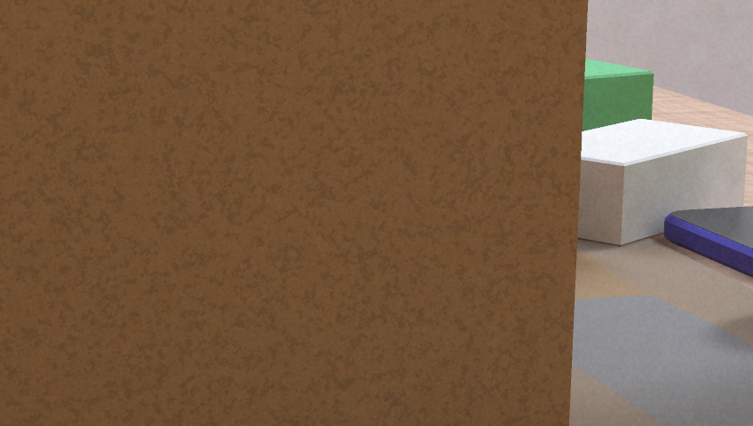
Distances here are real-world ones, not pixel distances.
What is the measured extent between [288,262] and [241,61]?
0.120ft

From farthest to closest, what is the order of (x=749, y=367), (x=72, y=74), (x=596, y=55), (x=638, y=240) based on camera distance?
(x=596, y=55)
(x=638, y=240)
(x=749, y=367)
(x=72, y=74)

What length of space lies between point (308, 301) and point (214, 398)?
24 mm

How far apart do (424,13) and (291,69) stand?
25mm

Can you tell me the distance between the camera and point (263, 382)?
406 mm

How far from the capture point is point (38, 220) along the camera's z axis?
1.275ft

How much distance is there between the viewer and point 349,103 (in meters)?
0.399

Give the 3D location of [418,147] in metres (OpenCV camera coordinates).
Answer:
(0.007, -0.012, 0.405)

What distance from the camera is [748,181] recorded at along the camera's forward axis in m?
0.813

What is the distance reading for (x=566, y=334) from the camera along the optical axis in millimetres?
420

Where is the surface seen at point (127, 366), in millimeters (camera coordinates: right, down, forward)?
(-43, 27, 398)

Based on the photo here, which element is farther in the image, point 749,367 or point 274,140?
point 749,367

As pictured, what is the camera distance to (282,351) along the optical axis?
405mm

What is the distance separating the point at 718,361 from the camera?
0.572 meters

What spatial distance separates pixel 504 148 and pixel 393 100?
0.023 meters

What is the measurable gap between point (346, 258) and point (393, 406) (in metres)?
0.029

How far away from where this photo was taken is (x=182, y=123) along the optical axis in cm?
39.2

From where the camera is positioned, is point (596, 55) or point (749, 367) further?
point (596, 55)

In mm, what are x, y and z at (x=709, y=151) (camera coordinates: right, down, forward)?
(107, -20, 735)

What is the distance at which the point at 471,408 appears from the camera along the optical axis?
0.418 meters

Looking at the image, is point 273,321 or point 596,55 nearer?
point 273,321

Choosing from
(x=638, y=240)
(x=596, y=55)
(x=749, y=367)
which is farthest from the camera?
(x=596, y=55)

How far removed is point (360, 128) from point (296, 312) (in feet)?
0.113
